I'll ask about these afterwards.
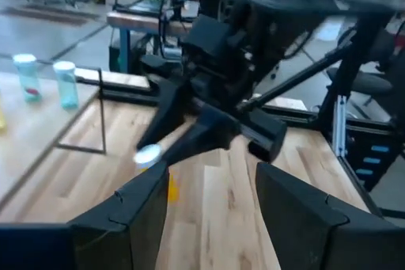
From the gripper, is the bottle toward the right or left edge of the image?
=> Left
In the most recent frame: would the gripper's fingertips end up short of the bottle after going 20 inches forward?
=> No
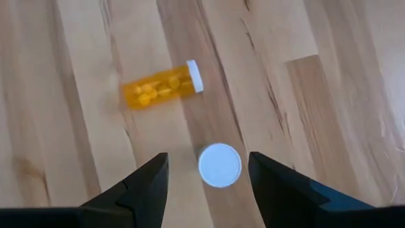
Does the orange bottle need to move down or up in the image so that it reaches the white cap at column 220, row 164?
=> Down
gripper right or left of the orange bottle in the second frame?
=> Right
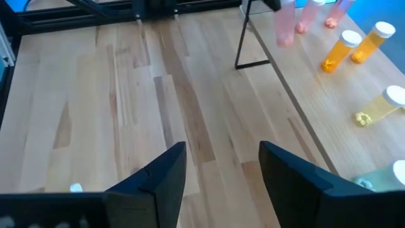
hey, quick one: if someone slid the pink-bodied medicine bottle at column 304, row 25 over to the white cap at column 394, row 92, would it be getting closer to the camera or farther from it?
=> Closer
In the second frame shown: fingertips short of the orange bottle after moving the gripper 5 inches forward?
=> No
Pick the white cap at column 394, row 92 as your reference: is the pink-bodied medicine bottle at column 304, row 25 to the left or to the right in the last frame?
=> Left
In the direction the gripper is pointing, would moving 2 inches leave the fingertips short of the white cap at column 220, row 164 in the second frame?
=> No
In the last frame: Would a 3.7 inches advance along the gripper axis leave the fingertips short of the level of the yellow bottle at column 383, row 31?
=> Yes
